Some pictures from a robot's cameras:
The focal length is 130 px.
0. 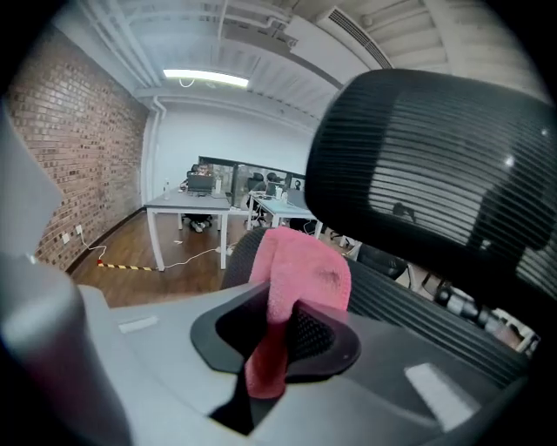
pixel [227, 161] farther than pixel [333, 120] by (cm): 291
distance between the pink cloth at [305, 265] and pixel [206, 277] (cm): 148
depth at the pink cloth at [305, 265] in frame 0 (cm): 10
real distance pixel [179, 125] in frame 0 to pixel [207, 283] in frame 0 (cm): 320
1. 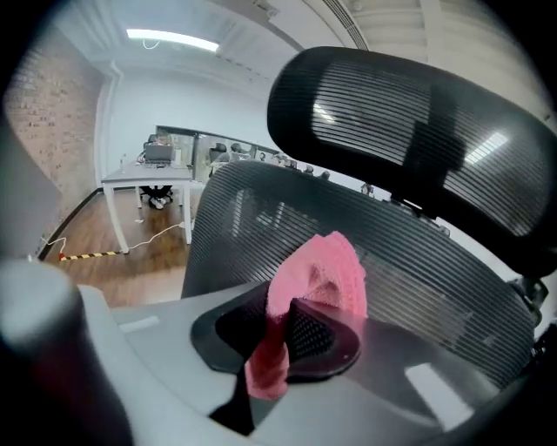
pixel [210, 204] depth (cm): 17
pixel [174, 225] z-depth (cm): 146
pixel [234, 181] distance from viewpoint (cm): 16
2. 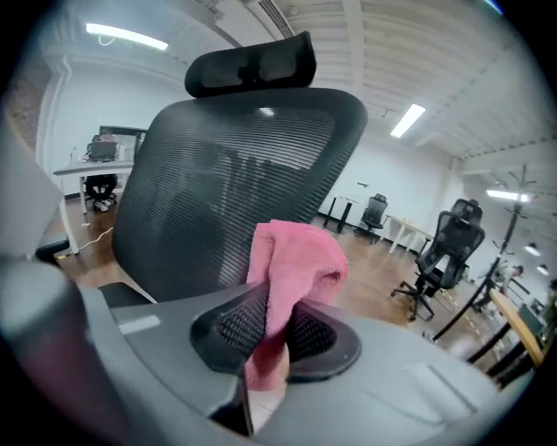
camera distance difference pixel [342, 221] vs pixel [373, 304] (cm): 175
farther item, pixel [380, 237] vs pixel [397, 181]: pixel [380, 237]
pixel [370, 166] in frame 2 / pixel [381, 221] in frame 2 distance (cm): 141
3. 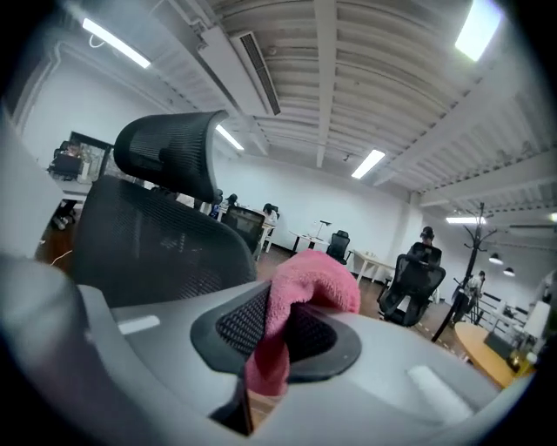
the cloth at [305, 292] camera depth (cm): 9
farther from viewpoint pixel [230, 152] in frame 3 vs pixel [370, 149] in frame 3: pixel [230, 152] in frame 3
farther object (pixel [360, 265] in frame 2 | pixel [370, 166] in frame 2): pixel [370, 166] in frame 2
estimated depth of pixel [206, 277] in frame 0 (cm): 122
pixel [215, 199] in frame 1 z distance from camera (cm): 17
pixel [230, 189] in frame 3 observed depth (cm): 416
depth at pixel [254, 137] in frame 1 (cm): 325
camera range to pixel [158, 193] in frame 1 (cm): 170
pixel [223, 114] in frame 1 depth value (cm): 247
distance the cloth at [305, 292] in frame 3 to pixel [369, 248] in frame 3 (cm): 395
